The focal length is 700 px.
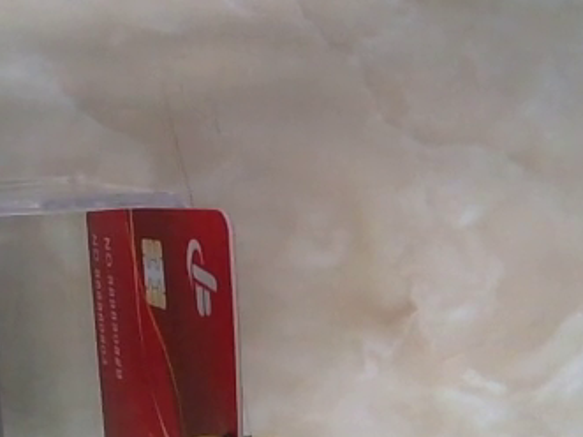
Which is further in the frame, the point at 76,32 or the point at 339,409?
the point at 339,409

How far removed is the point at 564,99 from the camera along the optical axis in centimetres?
19.4

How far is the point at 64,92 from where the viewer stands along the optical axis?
166mm

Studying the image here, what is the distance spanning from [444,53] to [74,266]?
11.0 centimetres

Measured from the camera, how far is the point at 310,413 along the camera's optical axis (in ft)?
0.609

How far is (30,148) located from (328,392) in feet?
0.325

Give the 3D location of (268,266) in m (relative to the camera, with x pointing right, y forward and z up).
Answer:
(-0.006, 0.180, -0.012)

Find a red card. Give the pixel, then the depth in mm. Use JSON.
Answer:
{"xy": [166, 332], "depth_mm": 122}

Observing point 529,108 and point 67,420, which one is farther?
point 529,108

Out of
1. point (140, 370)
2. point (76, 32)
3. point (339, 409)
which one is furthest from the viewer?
point (339, 409)

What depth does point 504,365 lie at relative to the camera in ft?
0.644

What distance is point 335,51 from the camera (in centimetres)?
17.9

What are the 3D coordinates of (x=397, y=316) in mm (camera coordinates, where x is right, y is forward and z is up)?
(28, 189, -26)

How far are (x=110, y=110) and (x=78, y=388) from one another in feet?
0.231

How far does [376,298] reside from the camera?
0.613ft

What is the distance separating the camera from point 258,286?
180 mm

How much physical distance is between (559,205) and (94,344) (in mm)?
130

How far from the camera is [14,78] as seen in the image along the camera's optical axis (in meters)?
0.163
